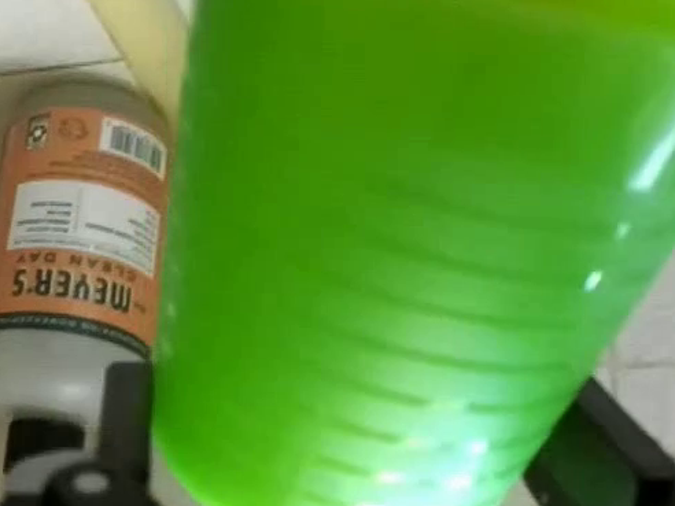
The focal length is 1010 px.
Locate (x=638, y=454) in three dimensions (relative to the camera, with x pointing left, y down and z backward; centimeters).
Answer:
(-3.9, 2.7, -14.0)

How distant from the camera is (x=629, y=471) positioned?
138mm

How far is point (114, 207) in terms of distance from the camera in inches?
14.01

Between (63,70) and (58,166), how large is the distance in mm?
40

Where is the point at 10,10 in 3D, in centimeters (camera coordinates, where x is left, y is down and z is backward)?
(11.3, -8.4, -33.8)

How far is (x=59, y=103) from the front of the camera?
367 millimetres

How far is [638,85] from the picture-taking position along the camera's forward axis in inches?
3.89

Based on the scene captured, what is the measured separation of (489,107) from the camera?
0.325 ft

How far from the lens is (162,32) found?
36.6cm

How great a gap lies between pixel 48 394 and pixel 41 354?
0.014 metres

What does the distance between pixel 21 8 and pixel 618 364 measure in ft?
0.784

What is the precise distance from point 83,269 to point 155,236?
38 millimetres

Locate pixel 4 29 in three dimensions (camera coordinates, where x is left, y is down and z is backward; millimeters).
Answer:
(118, -80, -347)

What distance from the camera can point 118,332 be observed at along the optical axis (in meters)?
0.340

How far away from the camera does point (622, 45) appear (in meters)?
0.096

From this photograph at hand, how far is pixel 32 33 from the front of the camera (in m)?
0.351
